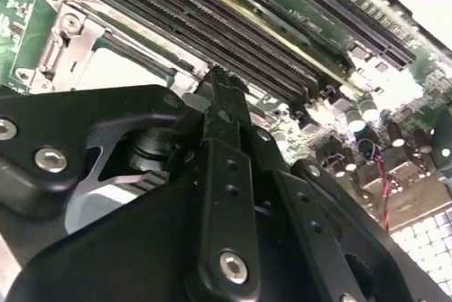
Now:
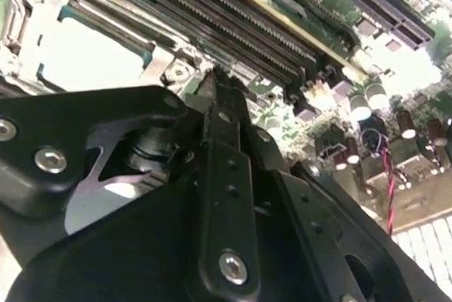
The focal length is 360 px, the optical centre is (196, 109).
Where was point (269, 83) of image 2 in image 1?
[276, 101]
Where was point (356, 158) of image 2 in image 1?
[353, 166]
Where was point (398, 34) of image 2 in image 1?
[385, 58]
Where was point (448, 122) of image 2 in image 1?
[431, 132]
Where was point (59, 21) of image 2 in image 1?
[93, 50]
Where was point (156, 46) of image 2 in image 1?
[178, 71]
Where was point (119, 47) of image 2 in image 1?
[145, 72]
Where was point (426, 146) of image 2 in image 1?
[413, 154]
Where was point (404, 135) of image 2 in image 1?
[394, 143]
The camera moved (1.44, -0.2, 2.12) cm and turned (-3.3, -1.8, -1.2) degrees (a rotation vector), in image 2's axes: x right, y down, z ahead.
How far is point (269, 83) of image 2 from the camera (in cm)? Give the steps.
In image 1: (276, 101)
Lens distortion: small
With the camera's turn undone = (276, 101) rotated by (3.3, 1.8, 1.2) degrees = (289, 82)
Shift in x = 289 - 269 = 20 px
Pixels from centre = 289 - 196 = 93 px
Depth = (focal length × move right - pixels from centre × move ahead) / shift = (360 × 1.44 - 93 × 2.12) / 20 = (518.4 - 197.16) / 20 = 321.24 / 20 = 16.1 cm
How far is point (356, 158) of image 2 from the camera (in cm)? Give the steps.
In image 1: (353, 166)
Lens distortion: small
With the camera's turn undone = (353, 166) rotated by (3.3, 1.8, 1.2) degrees = (364, 149)
Shift in y = 149 - 158 = -9 px, too small to triangulate
Estimated depth ≈ 17.7 cm
